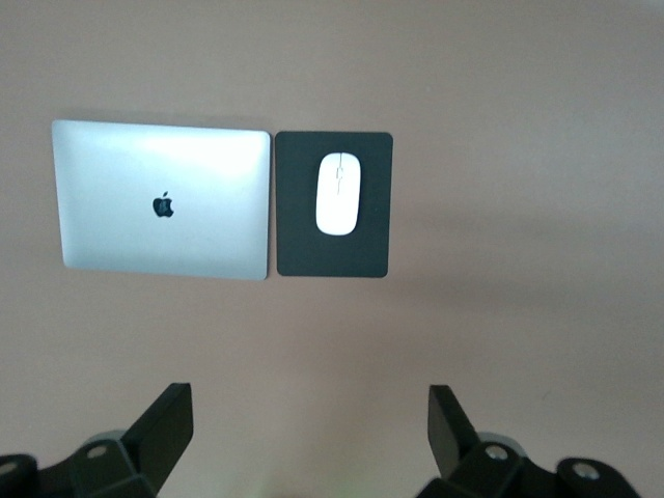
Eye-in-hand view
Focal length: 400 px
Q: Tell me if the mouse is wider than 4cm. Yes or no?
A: yes
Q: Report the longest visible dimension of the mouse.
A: roughly 11.6cm
